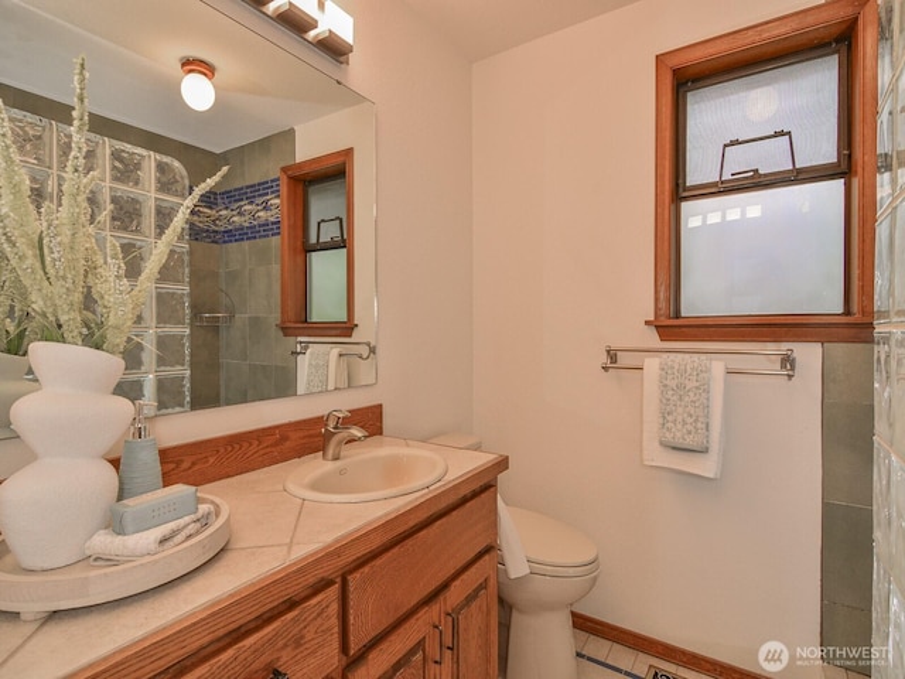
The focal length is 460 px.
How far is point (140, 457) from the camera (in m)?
0.809
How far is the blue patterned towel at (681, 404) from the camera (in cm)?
161.4
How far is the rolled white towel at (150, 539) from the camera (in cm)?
63.1
